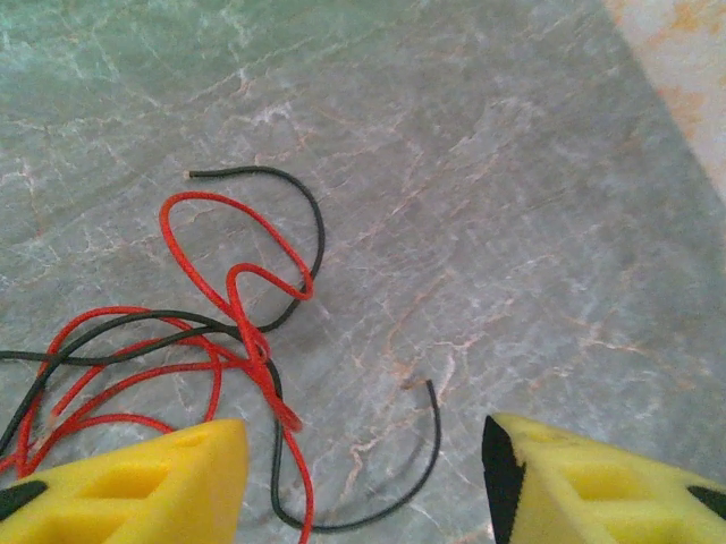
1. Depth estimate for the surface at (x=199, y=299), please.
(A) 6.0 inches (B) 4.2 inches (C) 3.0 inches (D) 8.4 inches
(D) 8.4 inches
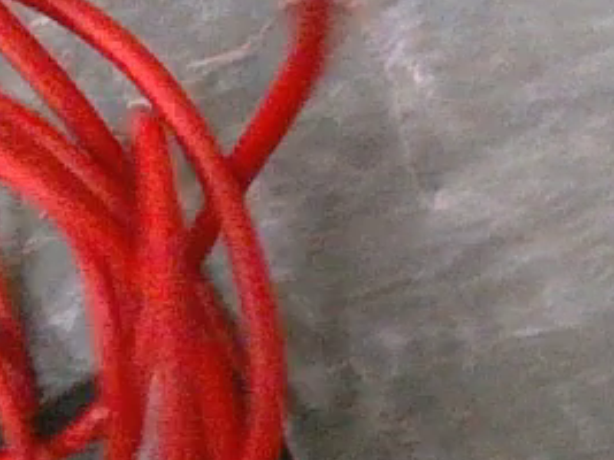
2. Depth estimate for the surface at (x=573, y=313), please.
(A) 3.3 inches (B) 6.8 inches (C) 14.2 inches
(A) 3.3 inches
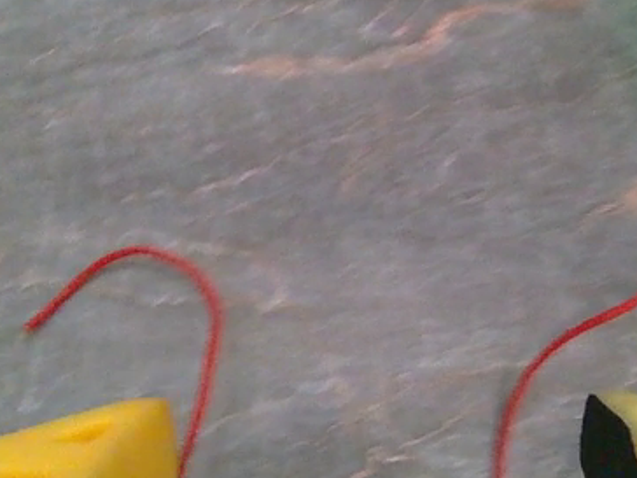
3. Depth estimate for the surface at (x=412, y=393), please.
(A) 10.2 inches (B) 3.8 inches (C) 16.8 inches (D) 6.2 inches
(A) 10.2 inches
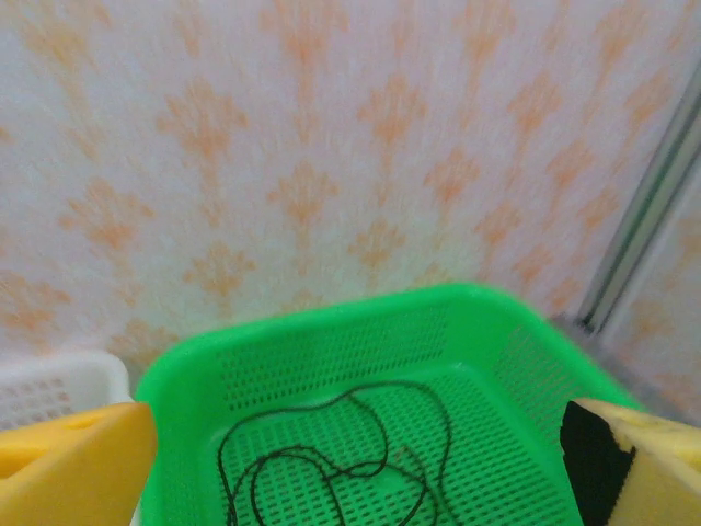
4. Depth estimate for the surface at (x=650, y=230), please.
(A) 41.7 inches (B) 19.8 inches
(B) 19.8 inches
